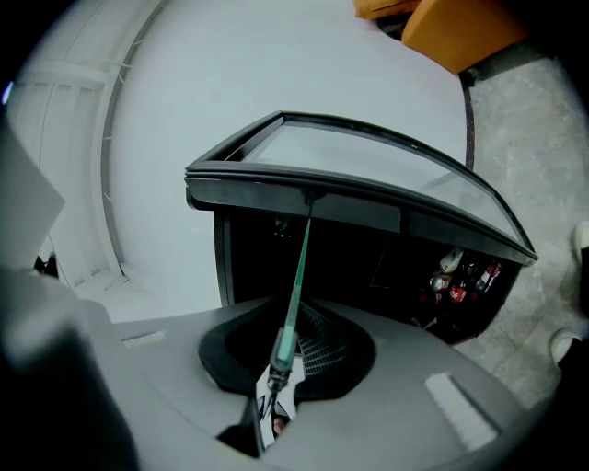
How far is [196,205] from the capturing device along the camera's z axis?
0.16 metres

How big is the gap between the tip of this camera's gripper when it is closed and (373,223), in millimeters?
122

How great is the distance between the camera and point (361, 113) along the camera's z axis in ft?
1.24

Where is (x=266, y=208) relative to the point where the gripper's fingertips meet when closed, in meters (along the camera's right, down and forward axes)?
(-0.025, -0.080, 0.046)

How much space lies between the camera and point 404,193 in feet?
0.39

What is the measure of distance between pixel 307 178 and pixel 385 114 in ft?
1.81

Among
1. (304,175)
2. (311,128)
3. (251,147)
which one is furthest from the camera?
(311,128)

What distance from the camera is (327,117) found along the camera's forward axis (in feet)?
0.96

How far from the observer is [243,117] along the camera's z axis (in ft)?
1.43

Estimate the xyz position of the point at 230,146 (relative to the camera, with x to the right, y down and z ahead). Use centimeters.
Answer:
(-8.6, -11.5, 15.9)

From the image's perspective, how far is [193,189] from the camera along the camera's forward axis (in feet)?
0.45

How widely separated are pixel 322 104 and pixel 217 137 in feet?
1.42

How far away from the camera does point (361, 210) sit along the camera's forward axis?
0.14 metres

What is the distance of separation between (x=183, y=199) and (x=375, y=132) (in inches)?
32.79

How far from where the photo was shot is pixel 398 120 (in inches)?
14.20

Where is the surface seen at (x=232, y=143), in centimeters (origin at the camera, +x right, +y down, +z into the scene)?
(-8.6, -12.2, 16.2)

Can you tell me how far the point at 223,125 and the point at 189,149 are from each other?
210 millimetres

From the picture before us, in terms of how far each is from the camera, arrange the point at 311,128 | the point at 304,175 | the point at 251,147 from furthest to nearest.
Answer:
the point at 311,128, the point at 251,147, the point at 304,175

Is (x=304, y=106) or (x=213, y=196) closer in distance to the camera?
(x=213, y=196)

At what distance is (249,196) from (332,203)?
8.6 cm

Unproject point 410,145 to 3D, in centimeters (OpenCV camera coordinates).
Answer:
(32.6, -24.4, 28.6)

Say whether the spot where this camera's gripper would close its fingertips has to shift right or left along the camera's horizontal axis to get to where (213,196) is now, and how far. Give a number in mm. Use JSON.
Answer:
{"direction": "left", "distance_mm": 88}

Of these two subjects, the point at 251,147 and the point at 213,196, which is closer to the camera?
the point at 213,196

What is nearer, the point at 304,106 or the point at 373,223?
the point at 373,223

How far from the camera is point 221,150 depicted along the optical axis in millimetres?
148
